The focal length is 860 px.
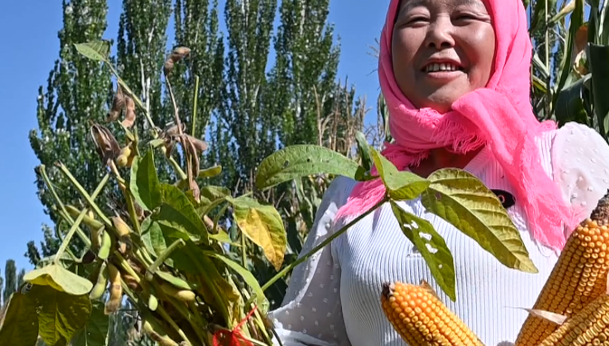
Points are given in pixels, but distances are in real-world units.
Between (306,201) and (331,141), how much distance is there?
64cm

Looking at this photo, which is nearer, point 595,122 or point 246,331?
point 246,331

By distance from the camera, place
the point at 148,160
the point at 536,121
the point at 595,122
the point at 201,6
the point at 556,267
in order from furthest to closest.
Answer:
the point at 201,6 > the point at 595,122 > the point at 536,121 > the point at 556,267 > the point at 148,160

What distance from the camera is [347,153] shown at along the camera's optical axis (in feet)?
11.4

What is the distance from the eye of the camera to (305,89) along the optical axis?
13822 millimetres

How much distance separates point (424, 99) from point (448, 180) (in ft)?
1.98

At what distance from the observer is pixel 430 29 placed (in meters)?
1.46

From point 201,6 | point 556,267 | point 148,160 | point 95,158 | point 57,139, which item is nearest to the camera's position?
point 148,160

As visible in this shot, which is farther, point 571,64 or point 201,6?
point 201,6

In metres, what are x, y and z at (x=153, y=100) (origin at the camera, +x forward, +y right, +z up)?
(12.36, -2.15, 1.03)

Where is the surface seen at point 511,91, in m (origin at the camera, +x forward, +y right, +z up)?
(1.45, 0.35, 0.14)

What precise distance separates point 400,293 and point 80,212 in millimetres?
372

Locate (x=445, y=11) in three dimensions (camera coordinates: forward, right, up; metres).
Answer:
(1.47, 0.24, 0.28)

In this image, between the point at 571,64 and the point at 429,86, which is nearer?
the point at 429,86

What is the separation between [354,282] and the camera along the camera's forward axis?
4.39 ft

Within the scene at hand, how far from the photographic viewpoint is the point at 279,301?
311 centimetres

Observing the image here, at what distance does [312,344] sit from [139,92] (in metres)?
11.5

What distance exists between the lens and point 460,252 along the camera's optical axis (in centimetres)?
127

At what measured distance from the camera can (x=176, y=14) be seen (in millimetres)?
14221

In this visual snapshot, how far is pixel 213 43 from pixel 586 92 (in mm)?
12533

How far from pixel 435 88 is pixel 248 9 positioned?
44.8ft

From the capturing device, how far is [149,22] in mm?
12649

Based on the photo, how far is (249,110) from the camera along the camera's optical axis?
1386cm
